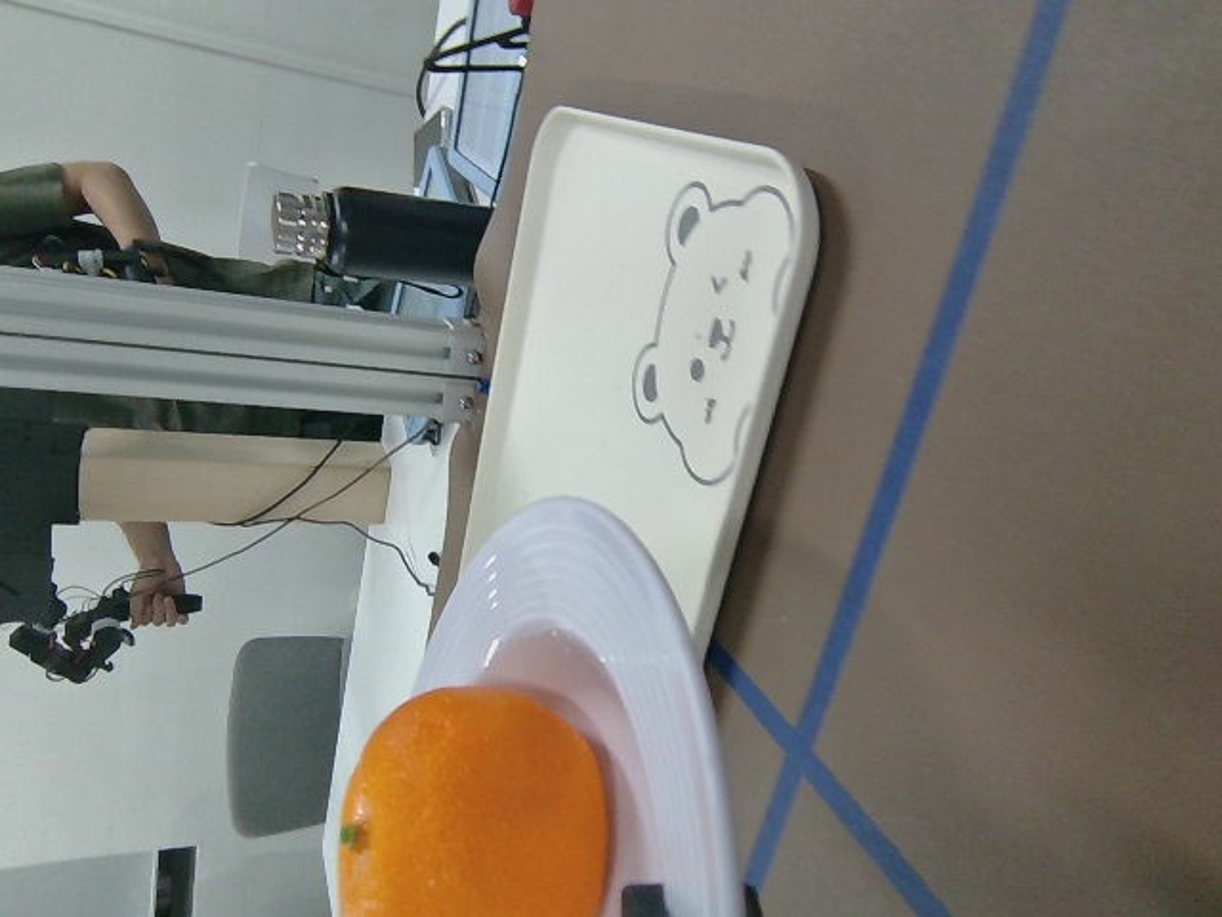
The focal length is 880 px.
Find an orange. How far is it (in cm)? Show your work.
Position in the image: (478, 797)
Opposite edges: (346, 801), (606, 801)
Apparent span = 606 − 346 = 260 px
Real span ≈ 5.7 cm
Depth = focal length × real span / apparent span = 880 × 5.7 / 260 = 19.3 cm
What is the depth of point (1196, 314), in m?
0.193
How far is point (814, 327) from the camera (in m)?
0.306
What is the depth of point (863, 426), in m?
0.282
